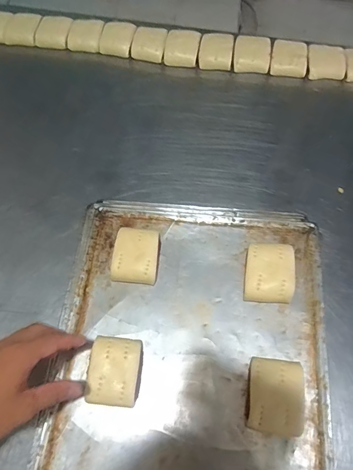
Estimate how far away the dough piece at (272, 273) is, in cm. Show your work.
Edges: (270, 243), (270, 303)
Real size ≈ 7.9 cm
Size in the image = 303 − 243 = 60 px
Focal length ≈ 360 px
Distance from the camera = focal length × real size / size in the image = 360 × 7.9 / 60 = 47.4 cm
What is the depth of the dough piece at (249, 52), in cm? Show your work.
Edges: (252, 35), (252, 73)
Real size ≈ 7.3 cm
Size in the image = 73 − 35 = 38 px
Distance from the camera = focal length × real size / size in the image = 360 × 7.3 / 38 = 69.2 cm
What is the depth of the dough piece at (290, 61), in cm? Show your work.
Edges: (288, 40), (288, 77)
Real size ≈ 7.1 cm
Size in the image = 77 − 40 = 37 px
Distance from the camera = focal length × real size / size in the image = 360 × 7.1 / 37 = 69.1 cm
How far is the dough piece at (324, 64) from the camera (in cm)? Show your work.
Edges: (308, 62), (345, 62)
Real size ≈ 7.2 cm
Size in the image = 345 − 308 = 37 px
Distance from the camera = focal length × real size / size in the image = 360 × 7.2 / 37 = 70.1 cm
